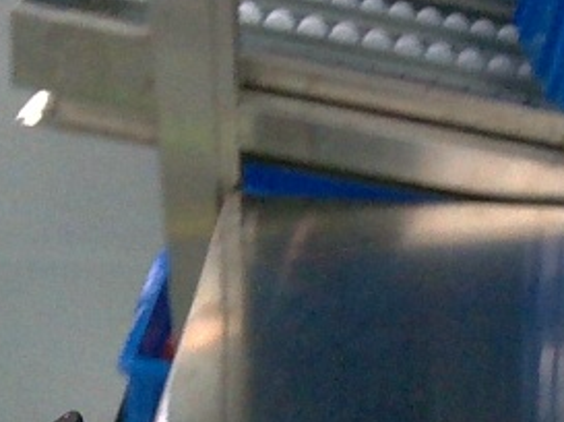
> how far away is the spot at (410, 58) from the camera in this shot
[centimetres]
About 91 centimetres
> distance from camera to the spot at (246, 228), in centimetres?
About 67 centimetres
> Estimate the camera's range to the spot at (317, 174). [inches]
About 29 inches
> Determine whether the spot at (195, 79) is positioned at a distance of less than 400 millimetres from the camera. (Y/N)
N
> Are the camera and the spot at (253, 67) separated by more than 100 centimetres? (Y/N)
N
